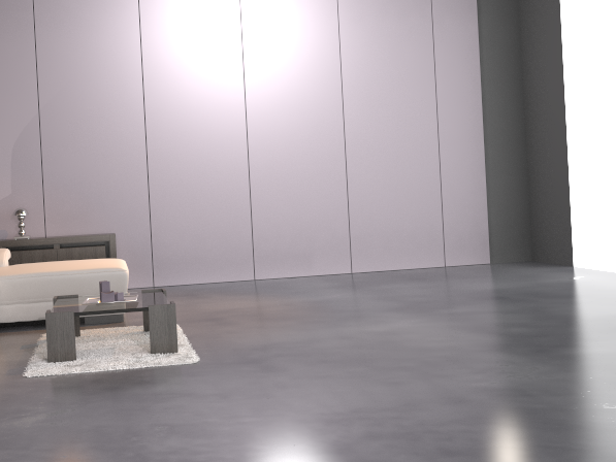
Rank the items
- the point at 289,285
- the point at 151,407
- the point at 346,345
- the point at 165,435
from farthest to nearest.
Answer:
the point at 289,285 → the point at 346,345 → the point at 151,407 → the point at 165,435

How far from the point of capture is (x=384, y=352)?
4837 millimetres

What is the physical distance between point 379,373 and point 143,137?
203 inches

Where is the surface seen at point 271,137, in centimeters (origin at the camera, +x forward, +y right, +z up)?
(910, -36, 93)

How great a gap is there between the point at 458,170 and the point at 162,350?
5.26 metres

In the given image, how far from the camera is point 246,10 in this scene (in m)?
9.00

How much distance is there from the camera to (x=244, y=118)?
9.03 m

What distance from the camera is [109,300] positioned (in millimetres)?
5215

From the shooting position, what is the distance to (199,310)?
6.91 metres

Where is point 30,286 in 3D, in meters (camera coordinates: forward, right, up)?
(6.30, -1.93, -0.38)

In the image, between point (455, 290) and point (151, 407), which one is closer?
point (151, 407)

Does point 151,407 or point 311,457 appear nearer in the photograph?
point 311,457

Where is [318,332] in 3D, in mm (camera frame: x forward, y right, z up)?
(5595, 61, -617)

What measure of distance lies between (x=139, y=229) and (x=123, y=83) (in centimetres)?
143

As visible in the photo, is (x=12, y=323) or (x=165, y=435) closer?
(x=165, y=435)

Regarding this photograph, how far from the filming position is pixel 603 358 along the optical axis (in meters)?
4.42

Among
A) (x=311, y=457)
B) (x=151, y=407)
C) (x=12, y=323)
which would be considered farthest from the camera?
(x=12, y=323)

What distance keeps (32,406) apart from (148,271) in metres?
4.99

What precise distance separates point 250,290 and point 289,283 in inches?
23.2

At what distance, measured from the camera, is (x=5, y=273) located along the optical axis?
6296 mm

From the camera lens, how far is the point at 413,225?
945 centimetres

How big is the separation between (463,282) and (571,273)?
1.03 metres

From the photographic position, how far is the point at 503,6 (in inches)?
379
